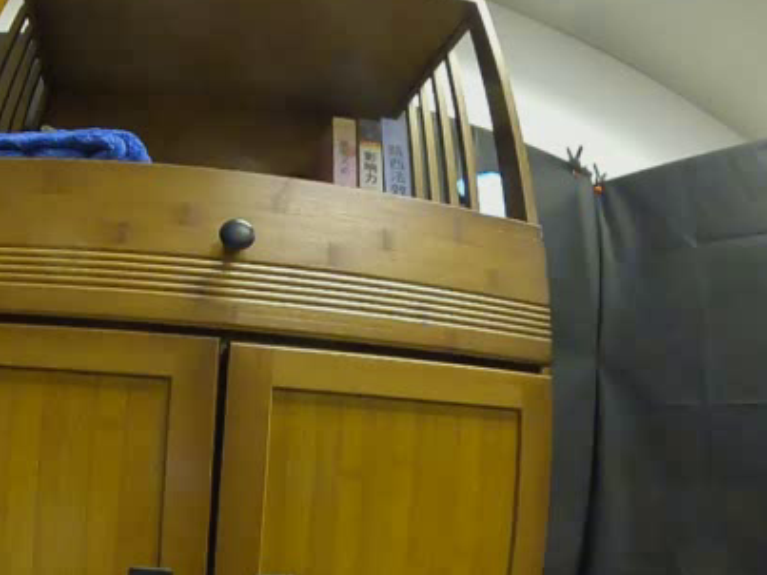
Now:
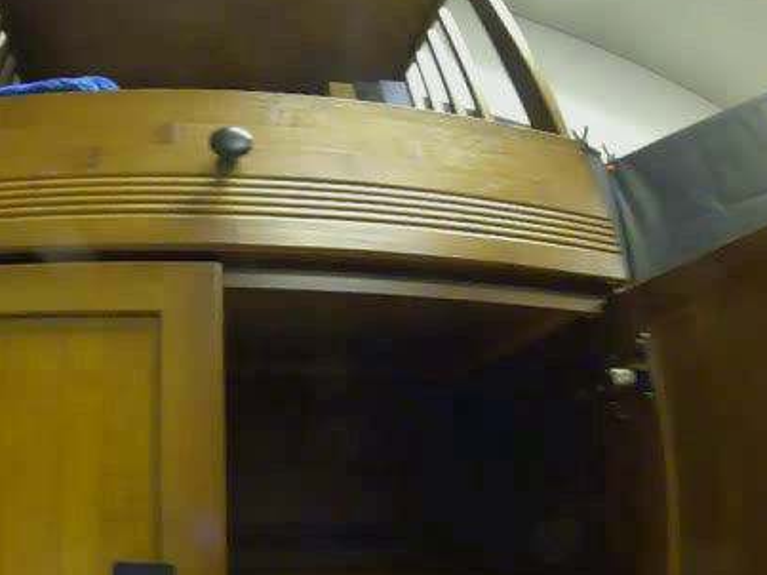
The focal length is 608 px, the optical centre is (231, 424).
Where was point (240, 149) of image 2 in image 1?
[244, 240]
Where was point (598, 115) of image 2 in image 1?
[596, 131]
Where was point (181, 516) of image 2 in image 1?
[179, 536]
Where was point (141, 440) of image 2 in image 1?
[151, 474]
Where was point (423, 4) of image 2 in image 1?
[432, 50]
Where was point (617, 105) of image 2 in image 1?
[618, 120]
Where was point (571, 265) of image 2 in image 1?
[507, 350]
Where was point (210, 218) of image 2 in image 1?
[215, 299]
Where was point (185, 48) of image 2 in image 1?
[203, 65]
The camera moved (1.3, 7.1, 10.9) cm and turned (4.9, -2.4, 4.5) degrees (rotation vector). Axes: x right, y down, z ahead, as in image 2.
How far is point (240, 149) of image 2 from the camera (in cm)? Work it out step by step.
Same point in image 1: (244, 240)
Lens distortion: too large to triangulate
Depth ≈ 33.6 cm
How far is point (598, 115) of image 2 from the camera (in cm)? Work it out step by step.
Same point in image 1: (596, 131)
Lens distortion: too large to triangulate
Depth ≈ 147.7 cm
